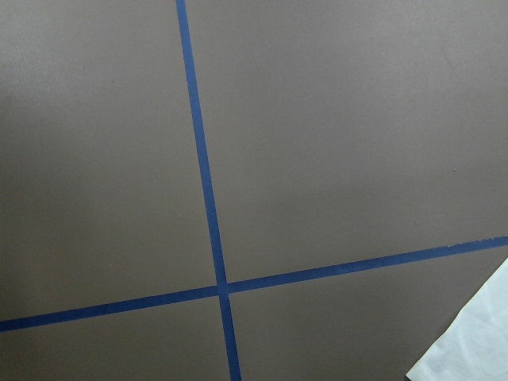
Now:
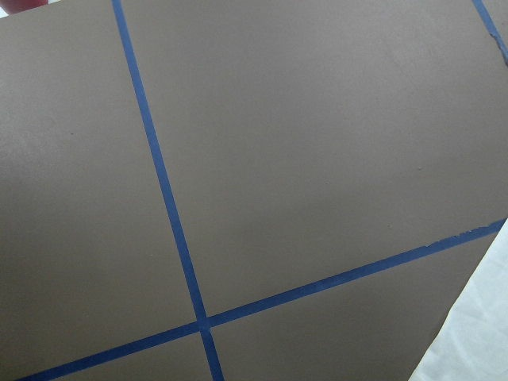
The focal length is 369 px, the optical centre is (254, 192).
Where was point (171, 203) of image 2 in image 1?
[205, 167]
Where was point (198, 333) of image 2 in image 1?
[217, 297]
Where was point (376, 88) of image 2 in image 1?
[425, 83]
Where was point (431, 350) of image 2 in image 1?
[436, 345]
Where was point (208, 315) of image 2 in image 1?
[228, 281]
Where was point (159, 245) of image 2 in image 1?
[189, 207]
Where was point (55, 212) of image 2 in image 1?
[88, 158]
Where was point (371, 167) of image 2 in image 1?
[407, 162]
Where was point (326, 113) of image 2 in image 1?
[371, 101]
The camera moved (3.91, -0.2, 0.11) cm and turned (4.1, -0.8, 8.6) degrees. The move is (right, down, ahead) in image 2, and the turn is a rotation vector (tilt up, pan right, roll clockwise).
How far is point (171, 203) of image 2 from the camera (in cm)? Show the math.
Same point in image 1: (205, 167)
Lens distortion: small
With the camera's turn undone = (205, 167) rotated by (-4.1, 0.8, -8.6) degrees = (209, 201)
Shift in x = 209 - 171 = 38 px
Pixels from centre = 209 - 254 = -45 px
Depth = (focal length * move right - pixels from centre * move ahead) / shift = (369 * 3.91 - (-45) * 0.11) / 38 = (1442.79 - (-4.95)) / 38 = 1447.74 / 38 = 38.1 cm
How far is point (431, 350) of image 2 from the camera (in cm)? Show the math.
Same point in image 1: (436, 345)
Lens distortion: small
With the camera's turn undone = (436, 345) rotated by (-4.1, 0.8, -8.6) degrees = (472, 347)
Shift in x = 472 - 431 = 41 px
Pixels from centre = 472 - 254 = 218 px
Depth = (focal length * move right - pixels from centre * move ahead) / shift = (369 * 3.91 - 218 * 0.11) / 41 = (1442.79 - 23.98) / 41 = 1418.81 / 41 = 34.6 cm
